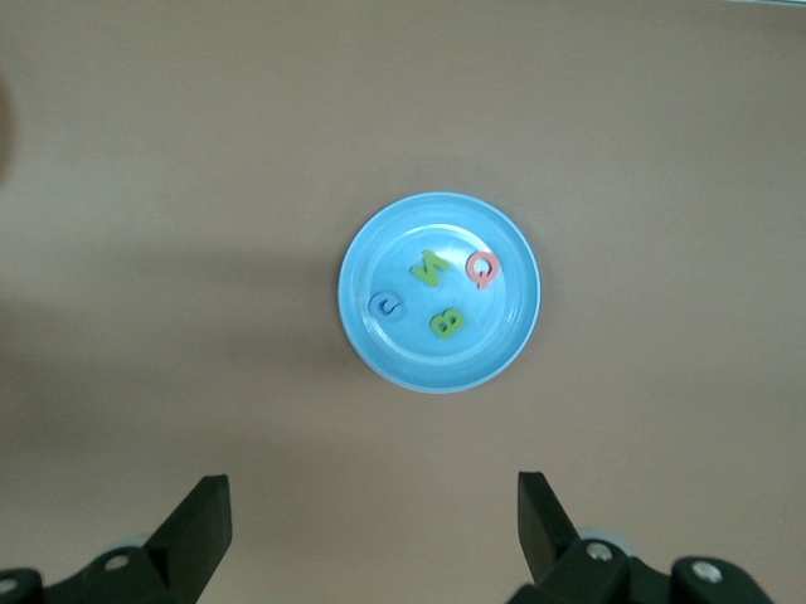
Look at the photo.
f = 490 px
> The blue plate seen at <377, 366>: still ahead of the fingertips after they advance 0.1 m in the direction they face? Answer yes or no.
yes
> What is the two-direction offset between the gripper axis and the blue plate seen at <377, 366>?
0.016 m left; 0.042 m down
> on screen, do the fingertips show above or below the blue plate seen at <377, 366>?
below
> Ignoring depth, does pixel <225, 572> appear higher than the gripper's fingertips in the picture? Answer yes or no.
no
